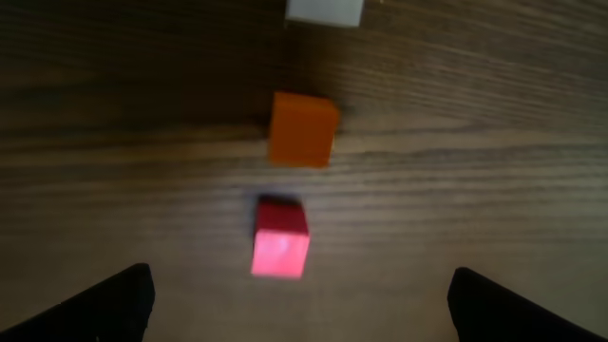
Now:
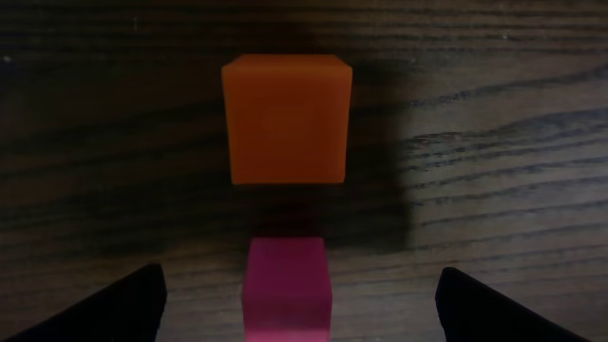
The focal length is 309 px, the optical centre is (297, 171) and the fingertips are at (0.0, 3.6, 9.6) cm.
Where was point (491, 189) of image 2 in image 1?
[406, 189]
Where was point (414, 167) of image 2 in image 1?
[363, 169]
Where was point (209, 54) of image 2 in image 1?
[261, 88]
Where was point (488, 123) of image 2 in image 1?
[407, 149]
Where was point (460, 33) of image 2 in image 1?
[396, 98]
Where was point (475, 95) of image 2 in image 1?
[401, 132]
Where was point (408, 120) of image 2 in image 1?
[363, 141]
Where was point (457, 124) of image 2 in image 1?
[390, 147]
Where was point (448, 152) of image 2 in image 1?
[384, 163]
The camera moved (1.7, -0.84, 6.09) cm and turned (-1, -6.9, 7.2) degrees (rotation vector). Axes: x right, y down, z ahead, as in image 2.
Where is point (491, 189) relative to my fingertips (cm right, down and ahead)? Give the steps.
In image 1: (406, 189)
Lens distortion: small
With the camera's turn undone = (406, 189) rotated by (1, 6.9, -7.2) degrees = (451, 167)
Disparity in x = 451 - 491 = -40 px
Pixels from centre = 451 - 297 = 154 px
Depth = (focal length × move right - pixels from centre × move ahead) / disparity = (309 × 1.7 - 154 × 6.09) / (-40) = (525.3 - 937.86) / (-40) = -412.56 / (-40) = 10.3 cm
Right of the camera = (x - centre x) × depth / focal length = (491 - 297) × 10.3 / 309 = 6.5 cm
Down from the camera = (y - centre y) × depth / focal length = (189 - 171) × 10.3 / 309 = 0.6 cm
From the fingertips = (right, down, depth) - fingertips = (6.5, 0.6, 10.3) - (0.0, 3.6, 9.6) = (6.5, -3.0, 0.7) cm
Between the fingers? no
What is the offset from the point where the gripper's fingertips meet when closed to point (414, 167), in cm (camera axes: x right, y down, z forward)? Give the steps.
In image 1: (363, 169)
Lens distortion: small
With the camera's turn undone = (363, 169) rotated by (1, 6.9, -7.2) degrees = (402, 153)
Disparity in y = 153 - 167 = -14 px
Pixels from centre = 153 - 171 = -18 px
Depth = (focal length × move down - pixels from centre × move ahead) / disparity = (309 × (-0.84) - (-18) × 6.09) / (-14) = (-259.56 - (-109.62)) / (-14) = -149.94 / (-14) = 10.7 cm
Right of the camera = (x - centre x) × depth / focal length = (414 - 297) × 10.7 / 309 = 4.1 cm
Down from the camera = (y - centre y) × depth / focal length = (167 - 171) × 10.7 / 309 = -0.1 cm
From the fingertips = (right, down, depth) - fingertips = (4.1, -0.1, 10.7) - (0.0, 3.6, 9.6) = (4.1, -3.7, 1.1) cm
Between the fingers? no
